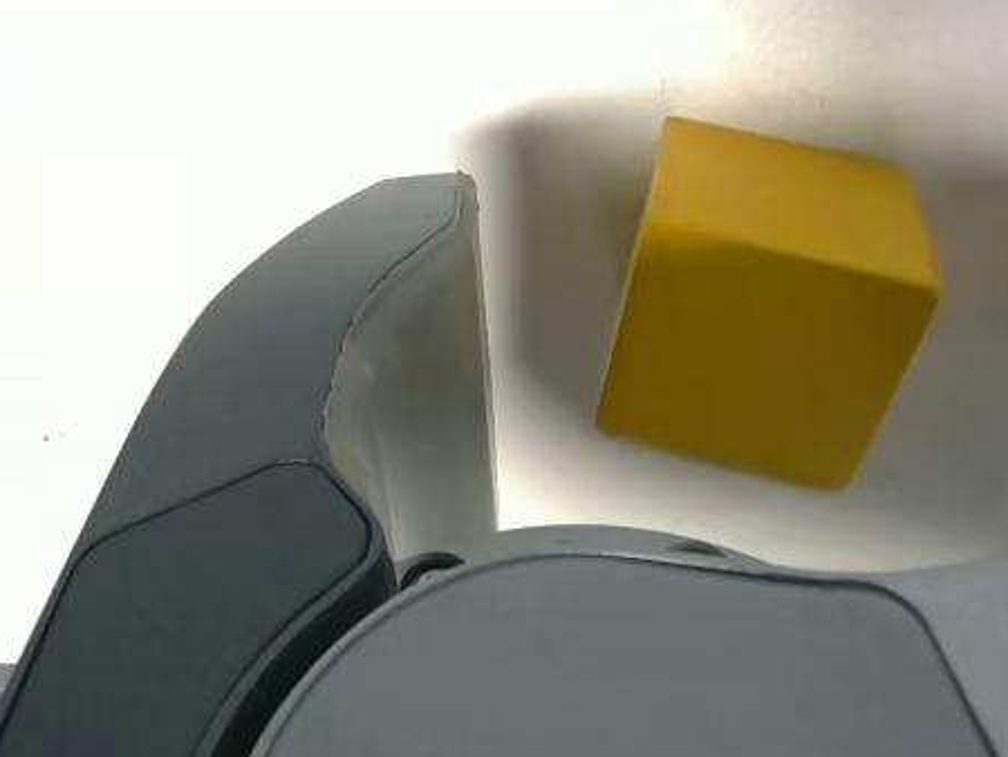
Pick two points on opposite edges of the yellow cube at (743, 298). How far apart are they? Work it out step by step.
Actual span ≈ 3.8 cm
Endpoints: (631, 270), (917, 342)
Span in the image = √((917 − 631)² + (342 − 270)²) = 295 px
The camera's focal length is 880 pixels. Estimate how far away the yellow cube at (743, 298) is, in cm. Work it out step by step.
Depth = focal length × actual span ÷ span in the image = 880 × 3.8 ÷ 295 = 11.3 cm
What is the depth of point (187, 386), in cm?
8.4
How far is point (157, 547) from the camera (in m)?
0.069
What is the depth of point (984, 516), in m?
0.177
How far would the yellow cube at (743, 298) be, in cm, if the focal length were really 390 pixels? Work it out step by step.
Depth = focal length × actual span ÷ span in the image = 390 × 3.8 ÷ 295 = 5.0 cm
